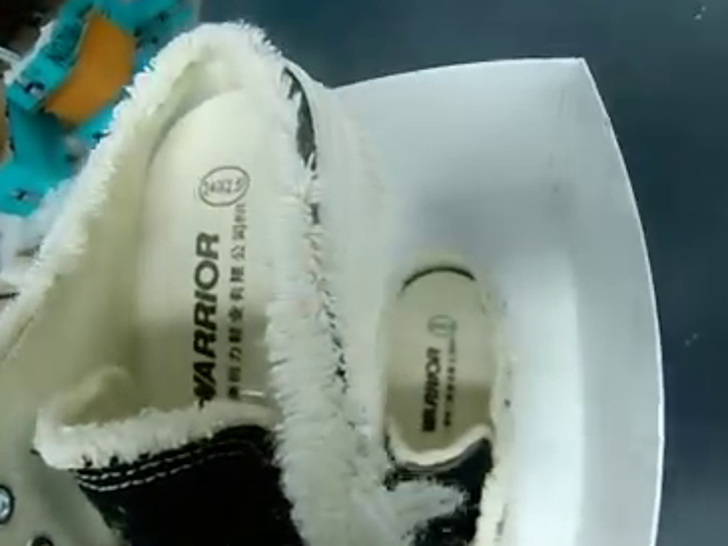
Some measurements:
Need the closer of pixel (393, 377) and pixel (120, 88) to the camera. Answer: pixel (393, 377)
Distance of pixel (525, 463) from the lens? Answer: 9.4in
Work out how far pixel (555, 513) is from the camera's viewpoint. Answer: 8.8in
how far is it pixel (573, 176) to pixel (555, 513) Answer: 8.5in
Please report the distance between the lens and pixel (573, 176). Answer: 9.3in
How far back from the lens is pixel (423, 281)? Answer: 9.8in
